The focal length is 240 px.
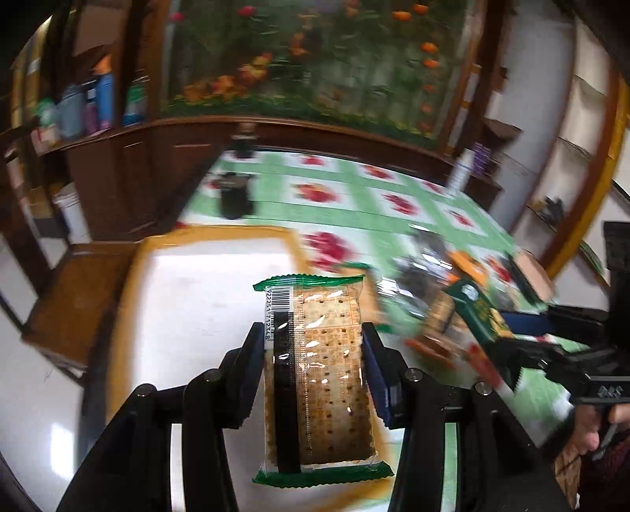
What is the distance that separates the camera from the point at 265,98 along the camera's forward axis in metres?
1.08

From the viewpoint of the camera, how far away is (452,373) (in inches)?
9.15

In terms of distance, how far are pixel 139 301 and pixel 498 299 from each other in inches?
21.57

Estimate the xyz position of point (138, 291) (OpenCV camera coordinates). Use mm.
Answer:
(-181, 27, 202)

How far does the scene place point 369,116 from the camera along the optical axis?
122.7 centimetres

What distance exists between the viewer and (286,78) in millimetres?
1014

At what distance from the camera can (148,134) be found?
0.98 metres

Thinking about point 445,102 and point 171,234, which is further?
point 445,102

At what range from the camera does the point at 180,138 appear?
1063 millimetres

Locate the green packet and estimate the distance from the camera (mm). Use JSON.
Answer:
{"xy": [478, 311], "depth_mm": 131}

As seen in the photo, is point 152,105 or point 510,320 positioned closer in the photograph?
point 510,320

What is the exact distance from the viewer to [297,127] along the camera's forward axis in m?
1.15

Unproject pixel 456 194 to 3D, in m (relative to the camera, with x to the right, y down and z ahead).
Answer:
(0.493, -0.242, 0.704)

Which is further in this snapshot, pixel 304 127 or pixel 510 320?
pixel 304 127

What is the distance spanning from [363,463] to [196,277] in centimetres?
25.2

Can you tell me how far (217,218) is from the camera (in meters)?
0.36

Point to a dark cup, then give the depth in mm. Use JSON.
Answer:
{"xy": [235, 197], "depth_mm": 348}

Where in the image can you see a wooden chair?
(75,299)

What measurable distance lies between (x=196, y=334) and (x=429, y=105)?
1.72 m

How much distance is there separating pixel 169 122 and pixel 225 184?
111.4cm
